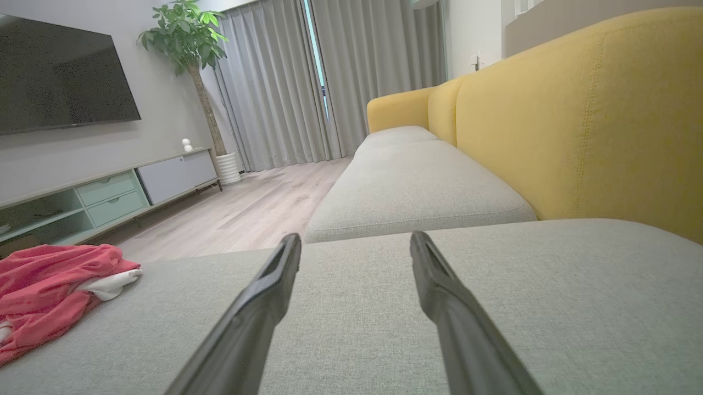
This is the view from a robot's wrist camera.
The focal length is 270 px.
Does the camera see the point at (316, 197) at a greater distance than the point at (162, 303)?
yes
camera to the point at (347, 114) distance pls
[feet] Tell me briefly.
11.7 feet from the camera.
Determine whether the point at (117, 311) is positioned farther from the camera than the point at (221, 164).
no
How far from the camera would you say the point at (279, 36) is, in feet? Tell me briefly.
11.0 feet, roughly.
Depth to the point at (89, 247), please. [feet] Tell me briefly.
About 1.5 feet.
